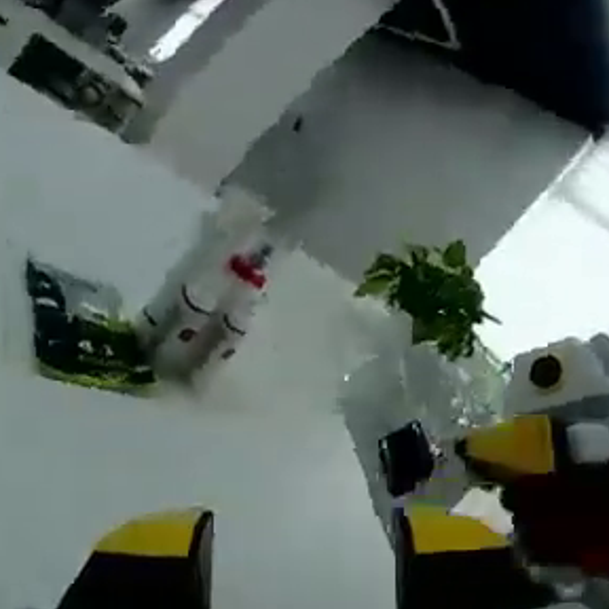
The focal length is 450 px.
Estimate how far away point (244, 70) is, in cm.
249.8
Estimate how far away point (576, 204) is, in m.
2.25
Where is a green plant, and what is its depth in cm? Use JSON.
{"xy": [430, 284], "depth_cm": 112.3}
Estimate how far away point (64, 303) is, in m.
0.38
